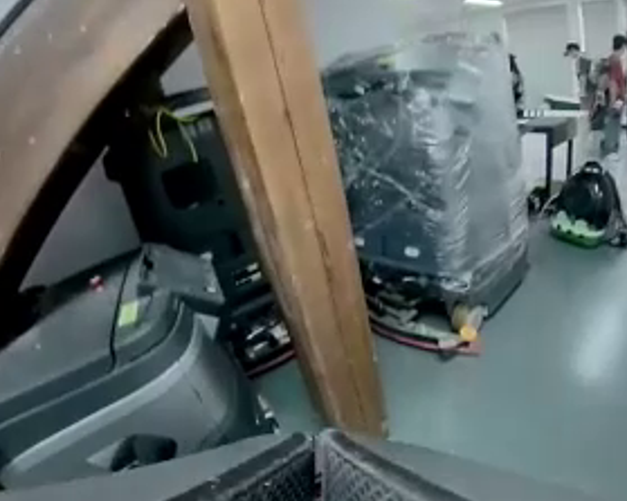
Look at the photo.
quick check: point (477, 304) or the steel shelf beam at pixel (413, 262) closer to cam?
I don't see a steel shelf beam.
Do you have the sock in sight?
No.
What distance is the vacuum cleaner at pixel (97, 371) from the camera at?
478 millimeters.
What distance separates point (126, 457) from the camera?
497 millimeters.
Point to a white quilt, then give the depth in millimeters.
I'd need a view that shows the white quilt, and this one doesn't.
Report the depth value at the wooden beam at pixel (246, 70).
499 millimeters.
